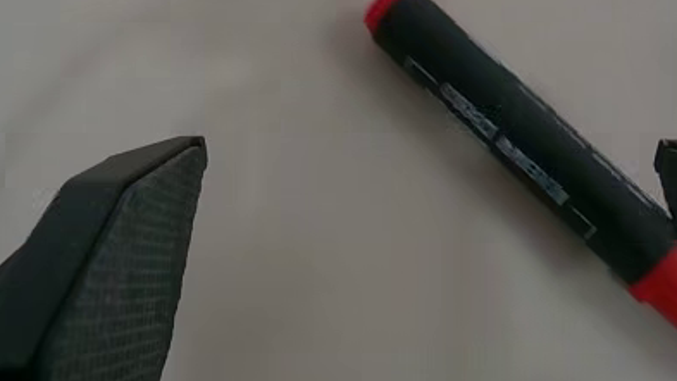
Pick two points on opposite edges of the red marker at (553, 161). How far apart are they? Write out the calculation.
Actual size ~ 1.6 cm
Endpoints: (530, 186), (579, 136)
Size in the image = sqrt((579 - 530)**2 + (186 - 136)**2) = 70 px
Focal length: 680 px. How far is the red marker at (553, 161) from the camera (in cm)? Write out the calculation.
Depth = focal length * actual size / size in the image = 680 * 1.6 / 70 = 15.5 cm
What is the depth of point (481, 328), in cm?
15.0
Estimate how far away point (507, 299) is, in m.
0.154
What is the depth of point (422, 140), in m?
0.168
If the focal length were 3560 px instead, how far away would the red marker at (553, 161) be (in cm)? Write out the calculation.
Depth = focal length * actual size / size in the image = 3560 * 1.6 / 70 = 81.4 cm
